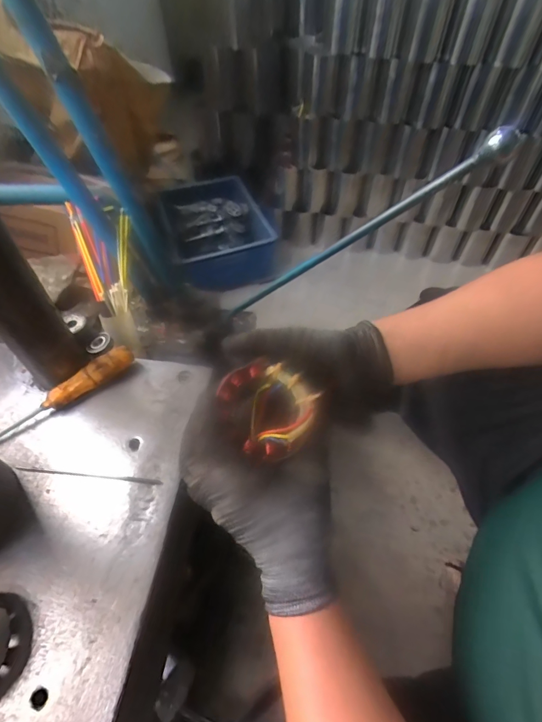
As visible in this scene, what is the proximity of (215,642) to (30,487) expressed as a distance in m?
0.48

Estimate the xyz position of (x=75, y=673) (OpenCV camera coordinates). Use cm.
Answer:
(-16.0, 25.6, 30.3)

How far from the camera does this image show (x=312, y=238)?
4.430 ft

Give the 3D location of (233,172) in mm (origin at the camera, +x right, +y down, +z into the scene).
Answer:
(-124, -613, 1332)

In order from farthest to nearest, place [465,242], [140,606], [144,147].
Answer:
[465,242] → [144,147] → [140,606]

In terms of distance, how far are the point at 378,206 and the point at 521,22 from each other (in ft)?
1.53

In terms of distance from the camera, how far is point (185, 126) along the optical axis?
1.29 meters

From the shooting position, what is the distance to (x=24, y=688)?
29.7 centimetres

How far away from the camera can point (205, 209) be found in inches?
49.38

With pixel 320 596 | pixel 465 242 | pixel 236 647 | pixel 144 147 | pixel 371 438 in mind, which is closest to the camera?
pixel 320 596

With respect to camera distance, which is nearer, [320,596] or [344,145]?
[320,596]

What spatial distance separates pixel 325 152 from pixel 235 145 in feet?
1.05

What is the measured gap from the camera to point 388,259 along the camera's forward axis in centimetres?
133.5

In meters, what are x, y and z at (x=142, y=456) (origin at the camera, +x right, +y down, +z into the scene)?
(-0.141, 0.106, 0.424)

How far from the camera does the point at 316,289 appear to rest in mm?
1391

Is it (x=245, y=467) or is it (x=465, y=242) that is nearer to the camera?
(x=245, y=467)

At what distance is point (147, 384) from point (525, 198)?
1132mm

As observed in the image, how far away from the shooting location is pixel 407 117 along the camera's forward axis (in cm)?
101.0

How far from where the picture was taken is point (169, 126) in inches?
50.47

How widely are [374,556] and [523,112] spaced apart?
104.7cm

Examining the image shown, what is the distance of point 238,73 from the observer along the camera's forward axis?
117.3cm

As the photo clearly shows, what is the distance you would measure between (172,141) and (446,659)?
4.995 ft

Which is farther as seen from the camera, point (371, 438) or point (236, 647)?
point (371, 438)
